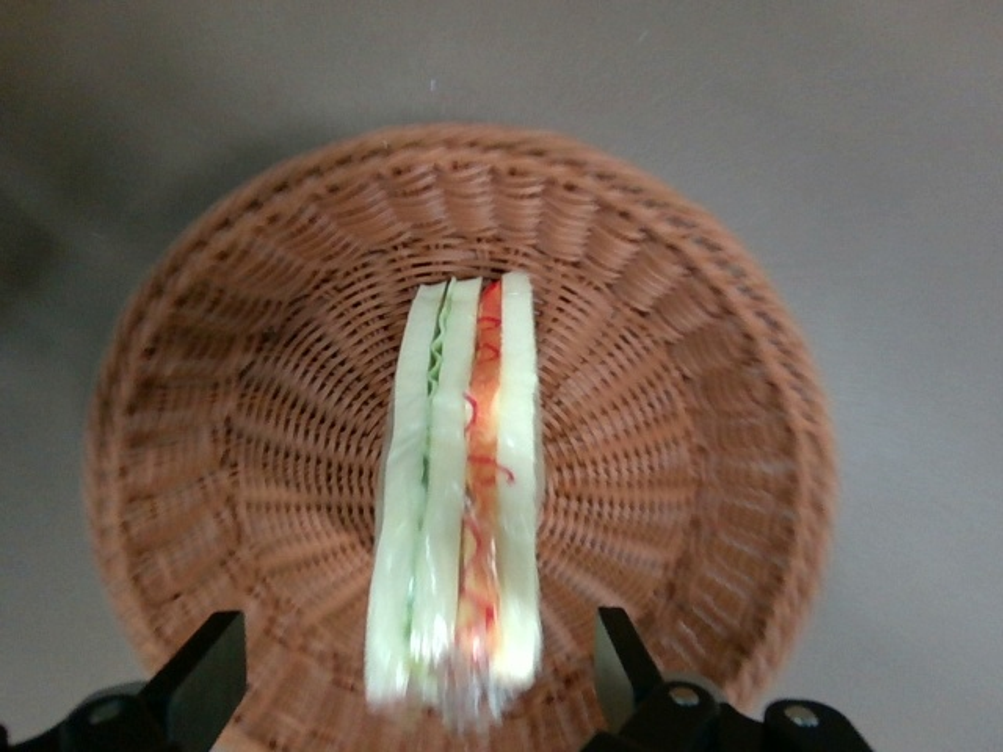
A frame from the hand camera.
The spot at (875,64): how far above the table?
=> about 0.0cm
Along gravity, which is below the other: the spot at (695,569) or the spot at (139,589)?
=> the spot at (695,569)
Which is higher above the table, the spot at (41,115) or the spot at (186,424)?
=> the spot at (186,424)
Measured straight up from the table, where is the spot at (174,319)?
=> about 4.8cm
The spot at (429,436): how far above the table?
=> about 8.1cm
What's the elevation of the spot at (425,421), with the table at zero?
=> about 7.8cm
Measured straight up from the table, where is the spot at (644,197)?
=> about 4.7cm
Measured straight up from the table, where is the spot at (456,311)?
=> about 4.8cm
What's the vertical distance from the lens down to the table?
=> about 28.4cm
